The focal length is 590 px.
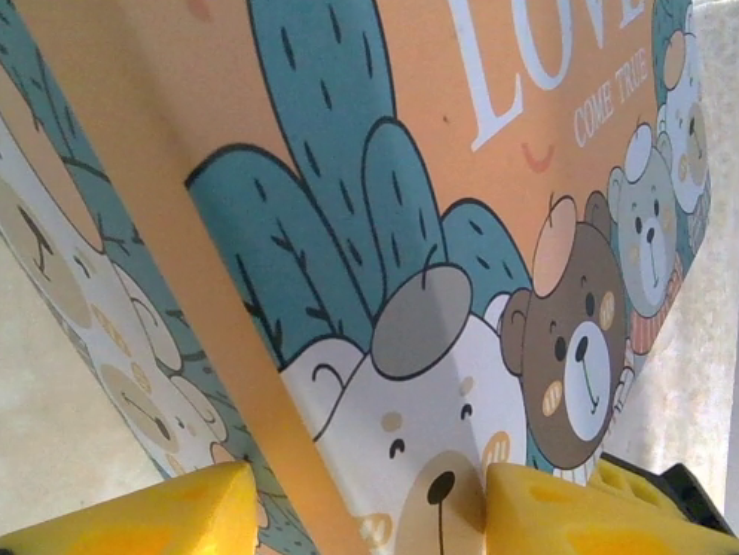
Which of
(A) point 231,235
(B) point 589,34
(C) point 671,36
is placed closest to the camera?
(A) point 231,235

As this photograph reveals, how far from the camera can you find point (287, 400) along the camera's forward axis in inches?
2.55

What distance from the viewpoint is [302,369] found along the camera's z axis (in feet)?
0.209

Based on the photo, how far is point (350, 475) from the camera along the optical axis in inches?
2.76

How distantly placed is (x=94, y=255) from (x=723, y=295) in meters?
0.602

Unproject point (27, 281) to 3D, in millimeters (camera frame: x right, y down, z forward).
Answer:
(-64, 1, 109)

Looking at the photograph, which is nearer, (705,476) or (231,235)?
(231,235)

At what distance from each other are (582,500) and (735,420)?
70.2cm

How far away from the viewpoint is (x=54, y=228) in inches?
3.29

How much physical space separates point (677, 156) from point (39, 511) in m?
0.171

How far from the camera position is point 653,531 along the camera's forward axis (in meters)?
0.070

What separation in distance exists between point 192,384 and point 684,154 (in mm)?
145

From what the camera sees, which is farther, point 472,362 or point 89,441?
point 89,441

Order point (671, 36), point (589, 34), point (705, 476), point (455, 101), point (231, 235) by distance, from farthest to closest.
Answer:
point (705, 476)
point (671, 36)
point (589, 34)
point (455, 101)
point (231, 235)

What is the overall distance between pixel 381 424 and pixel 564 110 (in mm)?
66

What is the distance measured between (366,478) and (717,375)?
579mm

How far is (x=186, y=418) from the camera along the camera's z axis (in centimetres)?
9.3

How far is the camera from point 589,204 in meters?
0.115

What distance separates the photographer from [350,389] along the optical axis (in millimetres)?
69

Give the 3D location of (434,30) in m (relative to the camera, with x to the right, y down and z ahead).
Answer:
(0.008, -0.032, 0.076)

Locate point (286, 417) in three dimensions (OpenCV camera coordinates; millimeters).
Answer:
(-10, 16, 67)

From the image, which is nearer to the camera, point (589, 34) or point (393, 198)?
point (393, 198)

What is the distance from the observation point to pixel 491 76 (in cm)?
8.6
